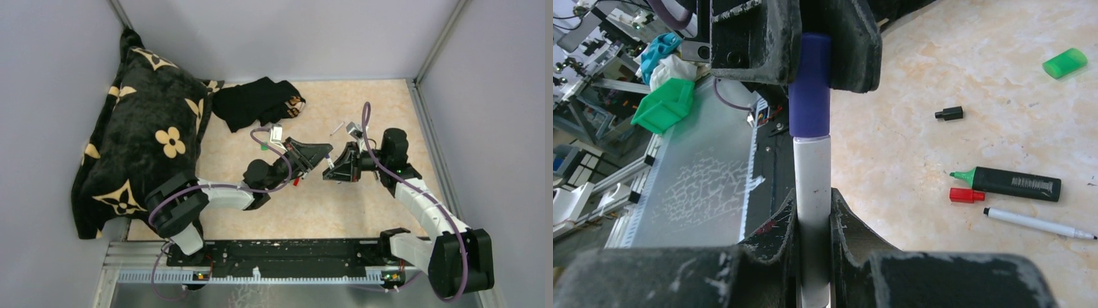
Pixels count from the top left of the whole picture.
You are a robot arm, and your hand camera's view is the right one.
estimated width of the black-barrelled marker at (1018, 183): 1.0 inches
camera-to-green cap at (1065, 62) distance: 12.3 inches
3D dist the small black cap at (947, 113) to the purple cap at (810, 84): 12.8 inches
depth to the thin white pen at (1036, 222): 10.1 inches
